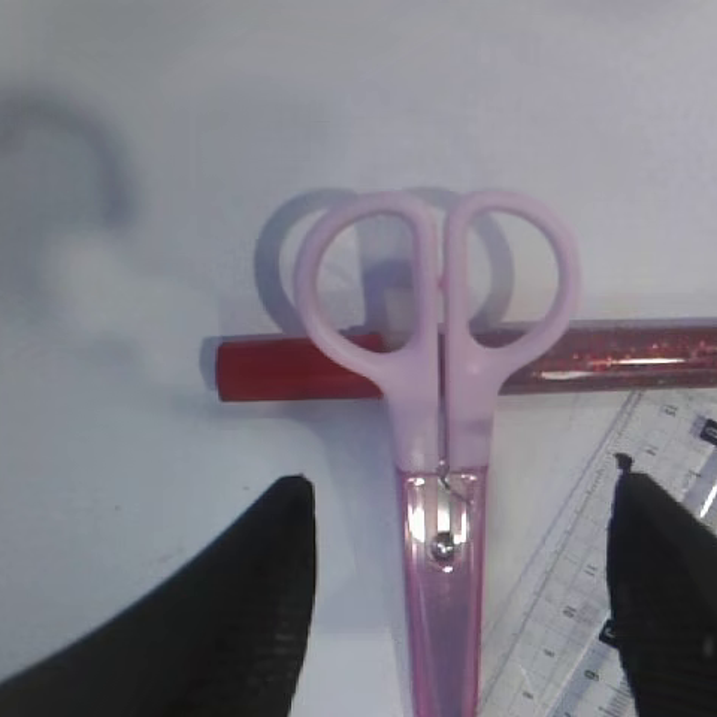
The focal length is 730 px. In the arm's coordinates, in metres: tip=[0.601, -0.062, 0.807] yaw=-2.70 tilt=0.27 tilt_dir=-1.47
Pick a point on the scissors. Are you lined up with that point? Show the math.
Scissors: at (441, 463)
Where the gripper would land: (451, 479)
Error right in the picture ~ -0.002 m
Error up in the picture ~ 0.003 m
Picture right, in the arm's axes = (cos(yaw), sin(yaw)) = (cos(-2.70), sin(-2.70)) = (-0.904, -0.427)
Picture up, in the arm's axes = (-sin(yaw), cos(yaw)) = (0.427, -0.904)
Move = error right * picture right + error up * picture up = -0.002 * (-0.904, -0.427) + 0.003 * (0.427, -0.904) = (0.003, -0.002) m
New position = tip + move = (0.601, -0.062) + (0.003, -0.002) = (0.604, -0.064) m
Length of the move = sqrt(0.003**2 + (-0.002)**2) = 0.004 m
Lined up (within 0.02 m)? 0.004 < 0.02, so yes
